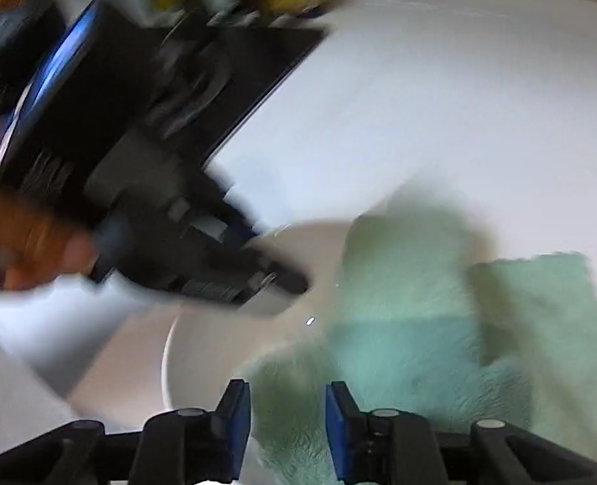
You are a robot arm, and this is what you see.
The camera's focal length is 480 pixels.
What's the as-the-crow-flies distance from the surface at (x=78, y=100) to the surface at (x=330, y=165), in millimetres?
299 mm
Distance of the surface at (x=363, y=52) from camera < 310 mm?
No
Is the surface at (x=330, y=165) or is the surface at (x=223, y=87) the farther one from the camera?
The surface at (x=223, y=87)
